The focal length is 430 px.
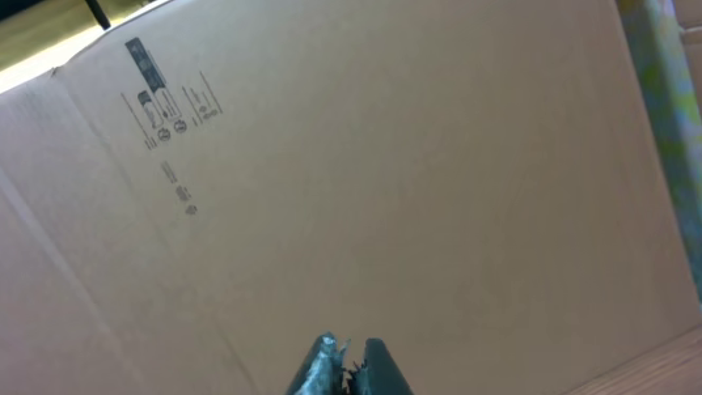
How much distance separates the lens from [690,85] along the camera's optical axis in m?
0.568

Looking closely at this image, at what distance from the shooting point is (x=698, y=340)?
62.7 cm

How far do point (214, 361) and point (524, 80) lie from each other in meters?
0.587

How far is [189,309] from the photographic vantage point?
598 millimetres

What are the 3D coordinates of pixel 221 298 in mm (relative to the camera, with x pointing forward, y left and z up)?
(599, 181, -143)

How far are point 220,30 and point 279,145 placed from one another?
0.541 ft

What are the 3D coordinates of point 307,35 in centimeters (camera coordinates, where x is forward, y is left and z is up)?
(55.6, 5.7, 21.1)

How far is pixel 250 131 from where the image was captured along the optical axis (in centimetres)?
57.2

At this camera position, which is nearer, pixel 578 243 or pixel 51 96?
pixel 51 96

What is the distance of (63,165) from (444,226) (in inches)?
20.60

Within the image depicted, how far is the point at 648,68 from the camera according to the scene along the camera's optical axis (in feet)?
1.898

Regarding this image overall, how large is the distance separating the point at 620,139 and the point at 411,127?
0.298 meters

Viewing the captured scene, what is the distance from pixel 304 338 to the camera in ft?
2.013

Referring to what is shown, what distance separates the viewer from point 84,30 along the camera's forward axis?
258.2 centimetres

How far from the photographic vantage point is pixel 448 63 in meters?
0.565

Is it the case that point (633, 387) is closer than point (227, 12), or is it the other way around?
point (227, 12)

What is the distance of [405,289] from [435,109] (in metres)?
0.258

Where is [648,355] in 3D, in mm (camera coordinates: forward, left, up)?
(647, -465, -246)

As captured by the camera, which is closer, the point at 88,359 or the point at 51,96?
the point at 51,96

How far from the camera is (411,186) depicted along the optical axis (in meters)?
0.590

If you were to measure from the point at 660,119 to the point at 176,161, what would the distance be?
67.8 centimetres
